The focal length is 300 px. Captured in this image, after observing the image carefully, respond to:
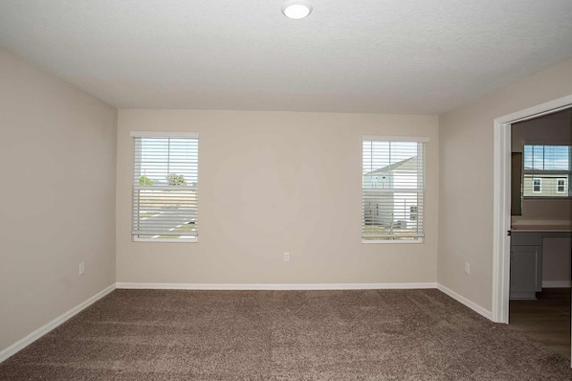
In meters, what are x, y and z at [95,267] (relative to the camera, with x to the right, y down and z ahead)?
(-2.35, 0.95, 3.64)

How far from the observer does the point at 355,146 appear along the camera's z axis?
4220 mm

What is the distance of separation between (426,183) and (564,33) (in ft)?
8.01

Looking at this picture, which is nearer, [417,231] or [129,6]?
[129,6]

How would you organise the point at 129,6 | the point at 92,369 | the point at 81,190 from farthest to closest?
the point at 81,190
the point at 92,369
the point at 129,6

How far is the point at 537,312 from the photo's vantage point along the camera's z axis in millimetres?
3440

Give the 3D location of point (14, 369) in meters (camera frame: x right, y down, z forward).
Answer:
(-2.05, 1.36, 2.24)

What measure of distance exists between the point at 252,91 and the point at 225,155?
3.71 ft

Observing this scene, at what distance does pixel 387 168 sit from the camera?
431 cm

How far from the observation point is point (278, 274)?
416 cm

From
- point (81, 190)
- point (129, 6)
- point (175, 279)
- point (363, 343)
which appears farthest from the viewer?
point (175, 279)

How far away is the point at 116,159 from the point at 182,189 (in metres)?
0.99

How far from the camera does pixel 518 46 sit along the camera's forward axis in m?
2.24

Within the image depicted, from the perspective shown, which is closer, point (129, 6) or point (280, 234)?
point (129, 6)

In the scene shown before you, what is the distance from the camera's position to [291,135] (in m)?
4.17

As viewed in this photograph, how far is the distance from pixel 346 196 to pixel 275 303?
1734 millimetres

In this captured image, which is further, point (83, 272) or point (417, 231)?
point (417, 231)

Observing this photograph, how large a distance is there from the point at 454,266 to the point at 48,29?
4.78 meters

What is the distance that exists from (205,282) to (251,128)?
2.24 meters

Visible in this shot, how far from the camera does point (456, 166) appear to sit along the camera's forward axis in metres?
3.89

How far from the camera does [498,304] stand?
3145 millimetres

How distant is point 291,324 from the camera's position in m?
3.02

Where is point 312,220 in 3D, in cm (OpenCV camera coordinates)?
(37, 43, 418)
